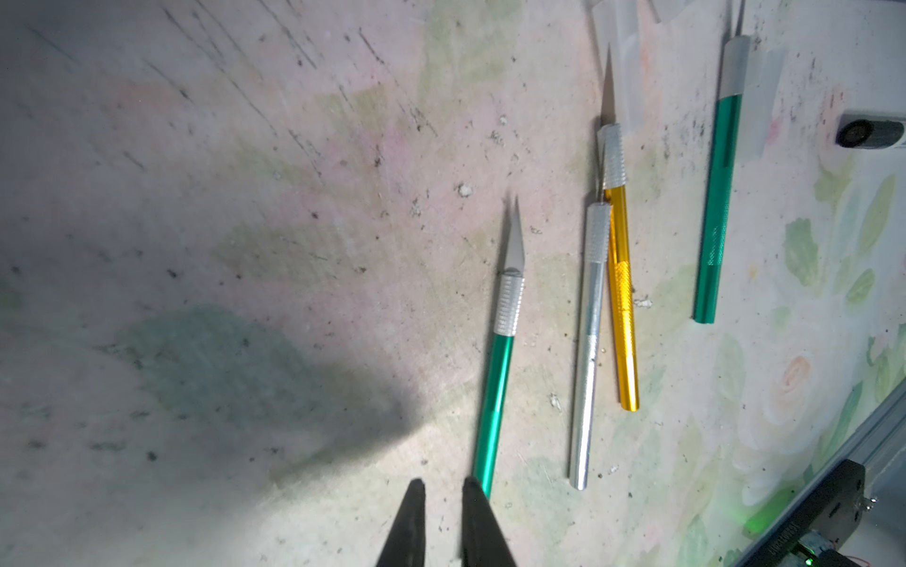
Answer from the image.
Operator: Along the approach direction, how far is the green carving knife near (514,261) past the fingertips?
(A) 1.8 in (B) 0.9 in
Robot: (A) 1.8 in
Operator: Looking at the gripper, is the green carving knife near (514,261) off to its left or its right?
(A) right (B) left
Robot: (A) right
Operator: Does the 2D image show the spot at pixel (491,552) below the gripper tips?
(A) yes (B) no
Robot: (A) yes
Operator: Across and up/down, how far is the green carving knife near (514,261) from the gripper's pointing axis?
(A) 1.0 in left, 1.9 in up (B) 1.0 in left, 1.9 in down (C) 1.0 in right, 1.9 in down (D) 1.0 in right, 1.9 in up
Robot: (D) 1.0 in right, 1.9 in up
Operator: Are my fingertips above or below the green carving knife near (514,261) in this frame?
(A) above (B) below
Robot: (B) below
